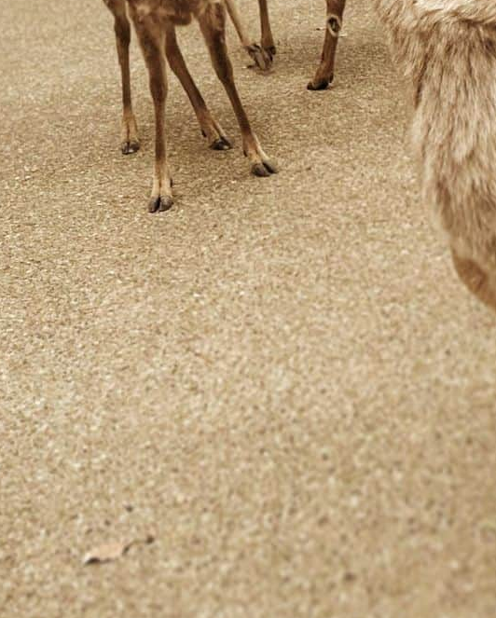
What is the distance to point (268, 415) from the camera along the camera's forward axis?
4.28m

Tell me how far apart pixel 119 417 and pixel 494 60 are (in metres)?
1.82

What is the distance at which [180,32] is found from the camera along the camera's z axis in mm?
8784

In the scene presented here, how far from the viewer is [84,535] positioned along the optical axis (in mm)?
3912

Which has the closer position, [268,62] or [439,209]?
[439,209]

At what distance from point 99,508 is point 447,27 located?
163cm

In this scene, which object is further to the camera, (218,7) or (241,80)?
(241,80)

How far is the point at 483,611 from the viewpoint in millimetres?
3087

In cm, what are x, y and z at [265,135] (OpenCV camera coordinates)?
(8, -77, 655)

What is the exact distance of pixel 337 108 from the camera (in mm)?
6673

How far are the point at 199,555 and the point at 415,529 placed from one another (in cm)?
55

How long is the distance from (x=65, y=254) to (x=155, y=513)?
2142 millimetres

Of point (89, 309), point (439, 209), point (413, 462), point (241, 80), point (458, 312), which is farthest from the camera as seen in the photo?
point (241, 80)

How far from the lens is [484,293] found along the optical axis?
3.13m

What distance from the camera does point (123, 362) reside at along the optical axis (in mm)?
4853

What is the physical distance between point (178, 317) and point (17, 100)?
11.4ft

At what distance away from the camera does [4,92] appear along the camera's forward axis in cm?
838

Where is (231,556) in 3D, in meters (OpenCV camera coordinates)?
(-0.04, 0.60, 3.64)

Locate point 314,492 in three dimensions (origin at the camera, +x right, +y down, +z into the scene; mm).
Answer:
(168, 463, 3817)

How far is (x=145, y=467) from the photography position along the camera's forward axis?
417 cm

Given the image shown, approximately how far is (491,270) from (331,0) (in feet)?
13.5

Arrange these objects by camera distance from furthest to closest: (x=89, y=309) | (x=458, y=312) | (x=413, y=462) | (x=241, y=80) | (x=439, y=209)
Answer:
(x=241, y=80), (x=89, y=309), (x=458, y=312), (x=413, y=462), (x=439, y=209)

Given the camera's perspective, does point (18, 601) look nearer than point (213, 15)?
Yes
